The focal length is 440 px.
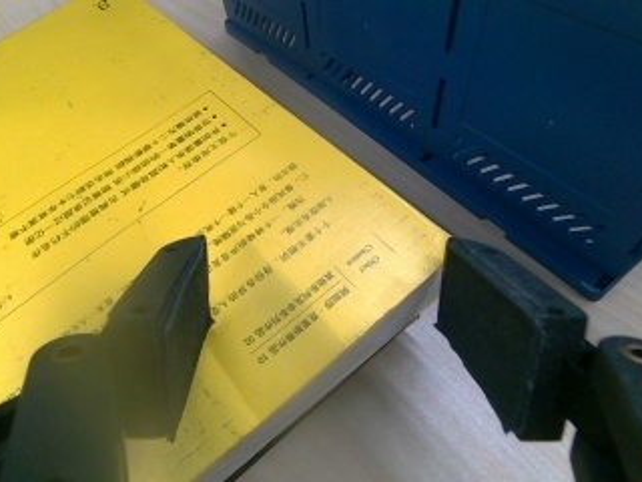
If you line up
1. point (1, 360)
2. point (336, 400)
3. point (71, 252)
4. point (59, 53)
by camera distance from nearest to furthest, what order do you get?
1. point (1, 360)
2. point (71, 252)
3. point (336, 400)
4. point (59, 53)

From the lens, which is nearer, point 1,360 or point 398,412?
point 1,360

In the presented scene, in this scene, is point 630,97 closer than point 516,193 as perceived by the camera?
Yes

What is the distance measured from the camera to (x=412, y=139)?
20.0 cm

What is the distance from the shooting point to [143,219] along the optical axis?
0.441ft

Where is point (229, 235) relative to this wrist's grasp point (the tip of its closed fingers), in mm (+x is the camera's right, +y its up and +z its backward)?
(-23, 8, 2)

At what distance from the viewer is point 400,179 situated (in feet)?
0.655

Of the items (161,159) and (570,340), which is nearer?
(570,340)

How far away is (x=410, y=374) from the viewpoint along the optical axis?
155mm

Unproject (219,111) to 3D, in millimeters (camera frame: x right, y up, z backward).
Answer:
(-36, 46, -154)

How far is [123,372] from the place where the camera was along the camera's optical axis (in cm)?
6.6

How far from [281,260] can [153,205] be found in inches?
2.19

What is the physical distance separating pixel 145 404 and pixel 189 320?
17mm

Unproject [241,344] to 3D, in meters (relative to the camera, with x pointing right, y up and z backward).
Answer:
(-0.019, -0.024, -0.102)

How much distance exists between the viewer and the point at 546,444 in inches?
5.53

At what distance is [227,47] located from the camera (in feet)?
0.870

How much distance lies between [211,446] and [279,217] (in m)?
0.057

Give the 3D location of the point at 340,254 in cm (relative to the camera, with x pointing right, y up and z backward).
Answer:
(0.4, -0.3, -10.2)

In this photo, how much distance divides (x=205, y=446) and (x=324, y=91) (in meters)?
0.183

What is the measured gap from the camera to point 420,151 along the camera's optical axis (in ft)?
0.653

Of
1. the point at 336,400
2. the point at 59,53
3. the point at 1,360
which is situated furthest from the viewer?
the point at 59,53

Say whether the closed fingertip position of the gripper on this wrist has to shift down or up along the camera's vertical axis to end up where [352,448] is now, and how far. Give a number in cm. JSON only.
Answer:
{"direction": "down", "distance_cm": 6.2}

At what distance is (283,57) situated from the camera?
24.4 cm

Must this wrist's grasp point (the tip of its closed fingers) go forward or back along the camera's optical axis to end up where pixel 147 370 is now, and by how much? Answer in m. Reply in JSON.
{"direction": "back", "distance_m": 0.047}

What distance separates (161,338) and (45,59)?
0.178m

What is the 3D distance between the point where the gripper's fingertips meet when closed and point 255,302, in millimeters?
19

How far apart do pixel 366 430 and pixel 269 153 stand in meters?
0.096
